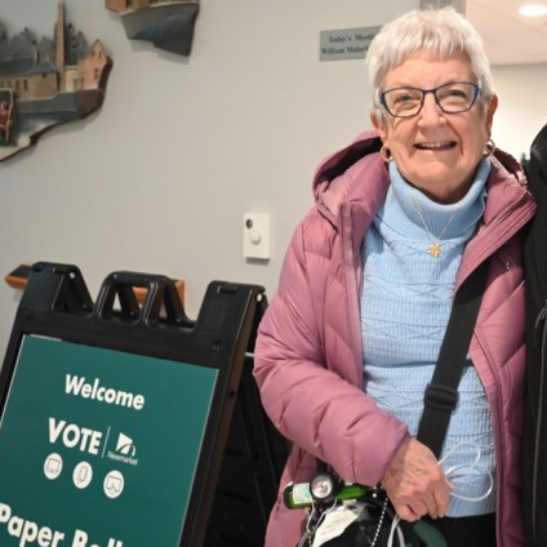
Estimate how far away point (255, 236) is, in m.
2.31
